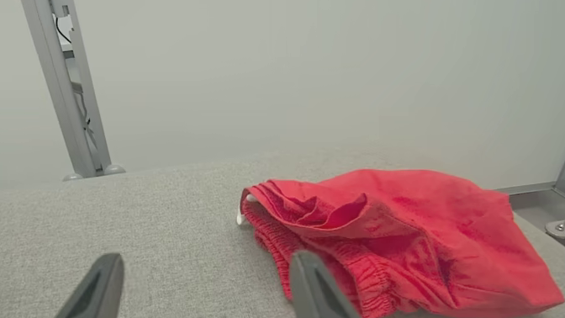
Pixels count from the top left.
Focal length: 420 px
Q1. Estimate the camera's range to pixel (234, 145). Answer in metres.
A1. 0.774 m

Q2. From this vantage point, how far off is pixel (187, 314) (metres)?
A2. 0.239 m

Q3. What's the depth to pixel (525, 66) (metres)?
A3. 0.872 m

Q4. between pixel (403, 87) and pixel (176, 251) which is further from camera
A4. pixel (403, 87)

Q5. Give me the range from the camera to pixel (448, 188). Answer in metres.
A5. 0.302 m

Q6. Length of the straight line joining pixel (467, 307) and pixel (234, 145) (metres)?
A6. 0.579 m

